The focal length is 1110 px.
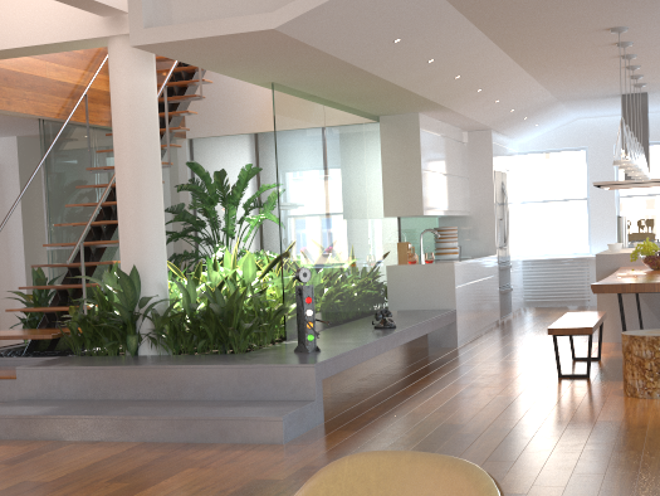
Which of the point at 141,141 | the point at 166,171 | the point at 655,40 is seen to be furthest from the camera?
the point at 166,171

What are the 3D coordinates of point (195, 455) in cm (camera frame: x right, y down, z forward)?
(-72, 110, 588)

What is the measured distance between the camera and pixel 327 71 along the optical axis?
25.6 feet

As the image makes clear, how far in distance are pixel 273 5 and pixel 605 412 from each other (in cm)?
306

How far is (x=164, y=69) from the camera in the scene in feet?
36.0

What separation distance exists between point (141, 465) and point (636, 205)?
11.0 metres

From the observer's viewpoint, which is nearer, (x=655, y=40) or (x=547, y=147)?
(x=655, y=40)

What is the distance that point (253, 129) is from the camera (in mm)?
11967

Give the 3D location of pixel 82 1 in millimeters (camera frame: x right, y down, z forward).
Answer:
(-1591, -1575, 7175)

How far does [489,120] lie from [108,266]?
16.4 ft

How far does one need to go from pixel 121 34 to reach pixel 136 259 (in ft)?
5.06

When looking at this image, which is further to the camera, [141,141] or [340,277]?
[340,277]

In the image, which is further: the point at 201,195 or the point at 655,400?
the point at 201,195

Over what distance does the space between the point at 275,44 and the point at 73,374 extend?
2.47 meters

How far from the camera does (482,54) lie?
888cm

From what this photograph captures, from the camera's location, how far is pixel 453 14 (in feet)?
24.1

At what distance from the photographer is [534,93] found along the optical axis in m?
11.8

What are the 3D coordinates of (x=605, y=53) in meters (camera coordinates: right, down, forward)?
(2.29, -1.61, 9.52)

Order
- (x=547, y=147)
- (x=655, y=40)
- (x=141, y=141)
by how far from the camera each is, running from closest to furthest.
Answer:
(x=141, y=141) → (x=655, y=40) → (x=547, y=147)

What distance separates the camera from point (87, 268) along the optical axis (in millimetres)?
9003

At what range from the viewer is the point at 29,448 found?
628 cm

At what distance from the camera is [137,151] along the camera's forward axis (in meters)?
7.68

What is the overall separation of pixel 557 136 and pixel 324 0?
993 centimetres
